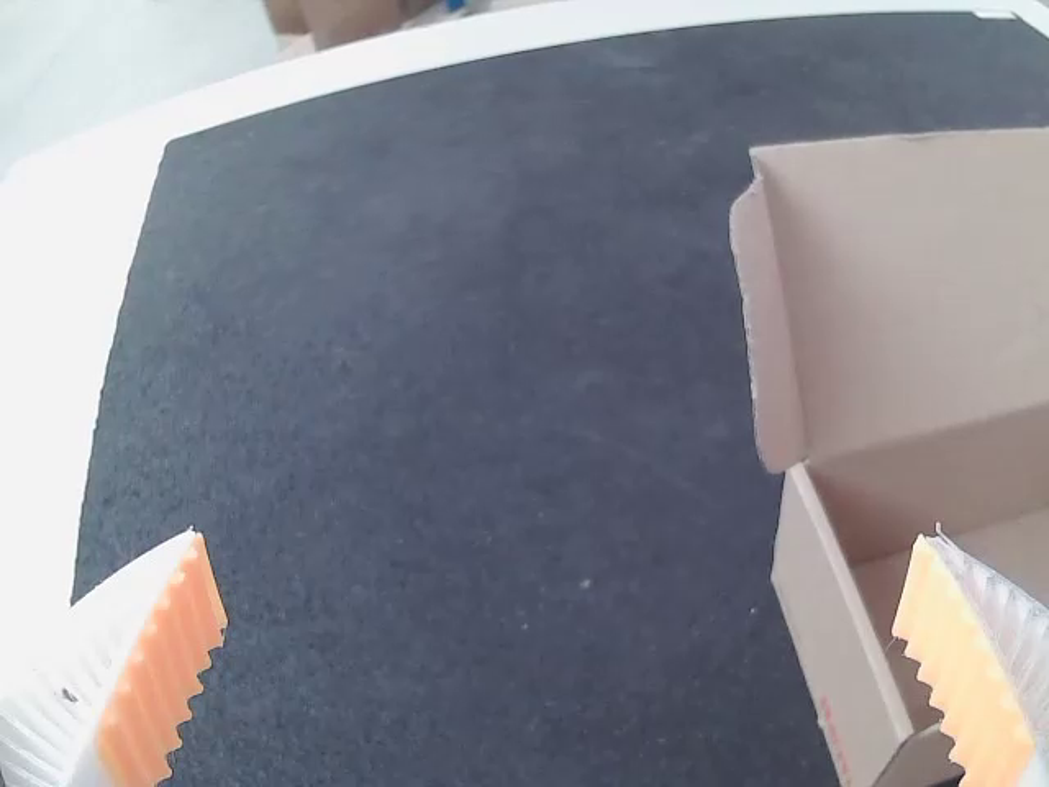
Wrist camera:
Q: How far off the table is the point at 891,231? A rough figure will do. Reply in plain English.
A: Its height is 15 cm.
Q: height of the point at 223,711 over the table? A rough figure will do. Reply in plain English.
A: It's 0 cm up.
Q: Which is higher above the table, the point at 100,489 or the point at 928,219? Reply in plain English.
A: It's the point at 928,219.
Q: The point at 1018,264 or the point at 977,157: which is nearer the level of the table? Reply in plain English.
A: It's the point at 1018,264.
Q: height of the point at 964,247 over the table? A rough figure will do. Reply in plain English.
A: Its height is 14 cm.
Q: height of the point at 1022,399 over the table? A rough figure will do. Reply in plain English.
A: Its height is 10 cm.
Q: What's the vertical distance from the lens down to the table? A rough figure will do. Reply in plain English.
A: It's 36 cm up.
